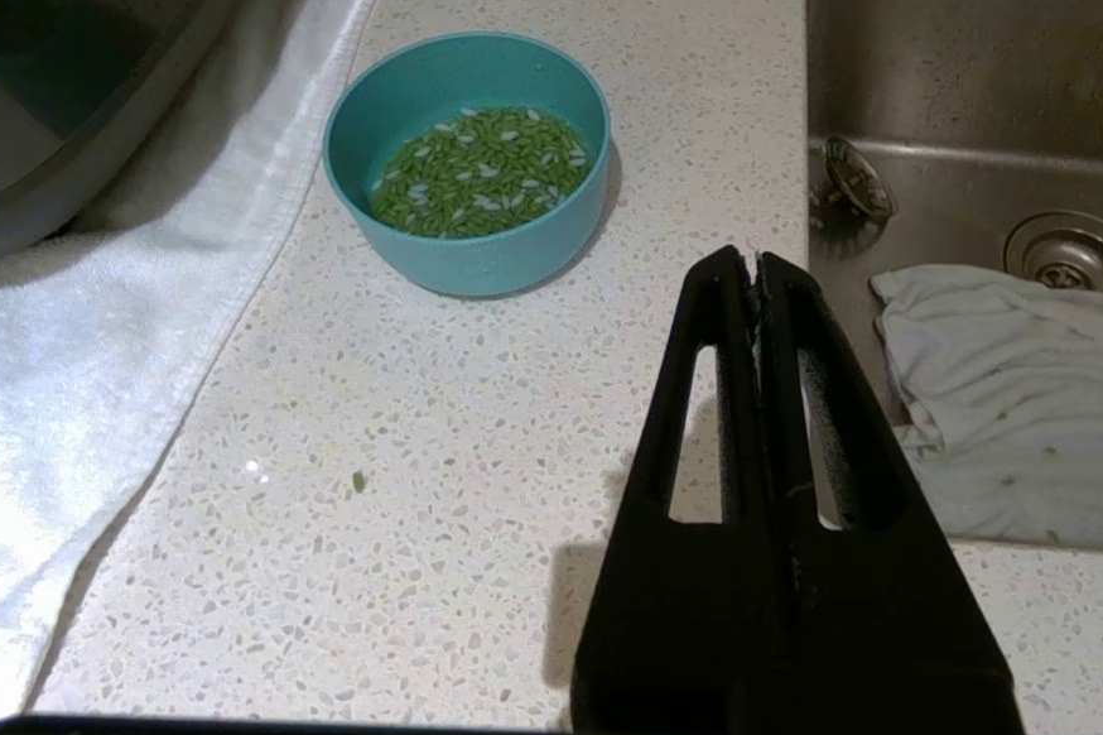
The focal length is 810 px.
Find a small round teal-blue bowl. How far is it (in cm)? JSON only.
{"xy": [448, 73], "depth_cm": 35.5}
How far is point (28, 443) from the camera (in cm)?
30.6
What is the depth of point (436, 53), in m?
0.346
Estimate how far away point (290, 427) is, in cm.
31.8
